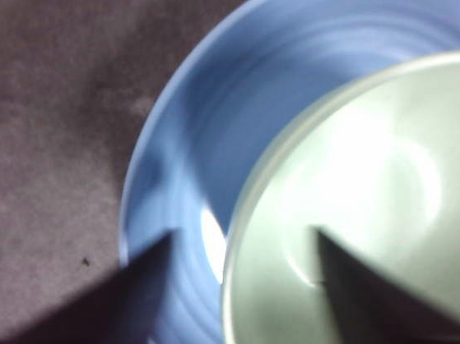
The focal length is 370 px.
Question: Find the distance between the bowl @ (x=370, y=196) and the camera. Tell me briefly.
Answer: Roughly 16.3 cm.

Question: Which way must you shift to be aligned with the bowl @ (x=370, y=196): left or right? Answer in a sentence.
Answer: For the bowl @ (x=370, y=196), it's right.

